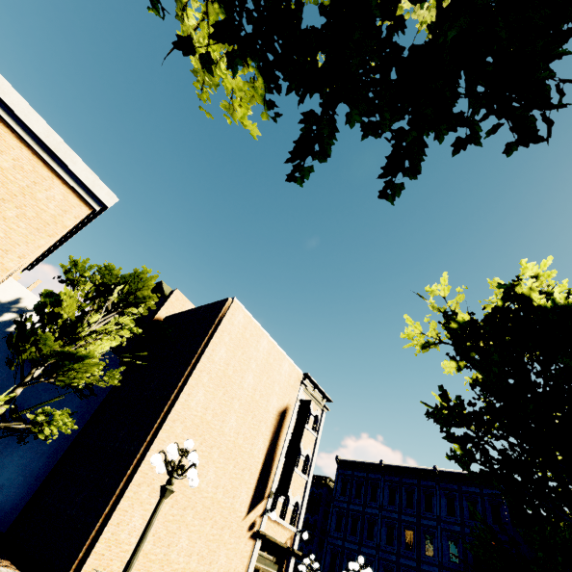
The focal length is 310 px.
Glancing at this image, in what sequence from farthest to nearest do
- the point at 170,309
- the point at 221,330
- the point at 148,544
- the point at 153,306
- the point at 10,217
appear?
the point at 170,309, the point at 221,330, the point at 153,306, the point at 148,544, the point at 10,217

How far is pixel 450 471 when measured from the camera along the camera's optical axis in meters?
27.3

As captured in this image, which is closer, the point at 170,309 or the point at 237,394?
the point at 237,394

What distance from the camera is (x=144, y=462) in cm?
1095

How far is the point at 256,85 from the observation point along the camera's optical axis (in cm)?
267

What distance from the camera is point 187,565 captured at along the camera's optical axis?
11319mm

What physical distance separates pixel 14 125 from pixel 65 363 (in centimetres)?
805

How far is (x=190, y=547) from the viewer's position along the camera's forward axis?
37.9 feet

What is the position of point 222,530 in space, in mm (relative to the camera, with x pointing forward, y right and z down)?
(12823, -2680, 10294)

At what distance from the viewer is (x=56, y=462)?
45.5 ft

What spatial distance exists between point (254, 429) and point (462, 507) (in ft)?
72.1

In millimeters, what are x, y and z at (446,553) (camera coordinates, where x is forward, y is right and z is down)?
(24223, 12554, 21031)

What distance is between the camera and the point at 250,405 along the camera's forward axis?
51.5ft

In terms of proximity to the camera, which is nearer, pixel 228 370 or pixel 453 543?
pixel 228 370

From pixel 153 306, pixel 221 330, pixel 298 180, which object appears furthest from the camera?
pixel 221 330

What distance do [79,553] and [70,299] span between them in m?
8.00

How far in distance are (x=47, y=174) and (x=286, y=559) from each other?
20.0 meters

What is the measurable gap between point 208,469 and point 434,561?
2335 centimetres

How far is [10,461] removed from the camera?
12.7 m

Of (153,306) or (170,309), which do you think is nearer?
(153,306)

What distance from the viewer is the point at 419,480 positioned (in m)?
28.6

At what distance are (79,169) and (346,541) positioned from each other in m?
35.1

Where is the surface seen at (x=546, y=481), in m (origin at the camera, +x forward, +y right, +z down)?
(7.38, 6.17, 4.66)
